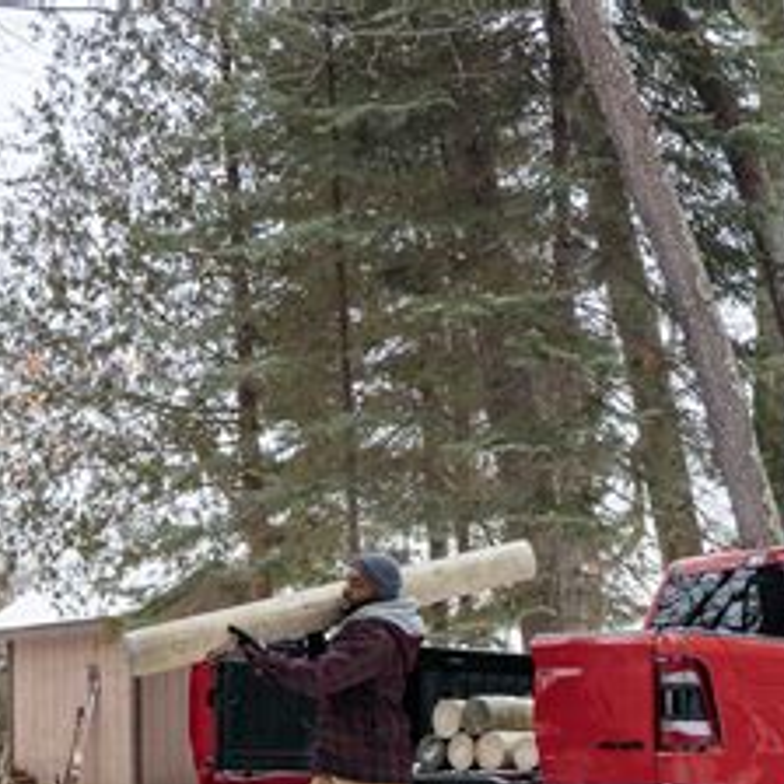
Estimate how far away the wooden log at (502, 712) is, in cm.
1028.9
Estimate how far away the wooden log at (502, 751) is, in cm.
1007.8
